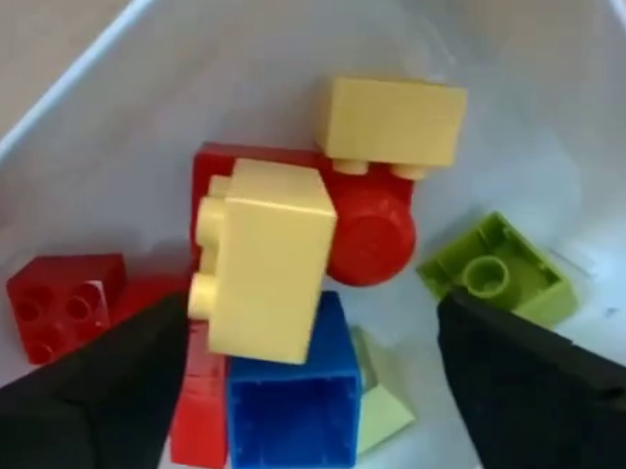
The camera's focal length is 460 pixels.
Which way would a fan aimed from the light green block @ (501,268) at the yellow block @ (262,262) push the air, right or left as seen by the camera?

left

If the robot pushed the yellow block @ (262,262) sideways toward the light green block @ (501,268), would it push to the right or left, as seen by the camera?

right

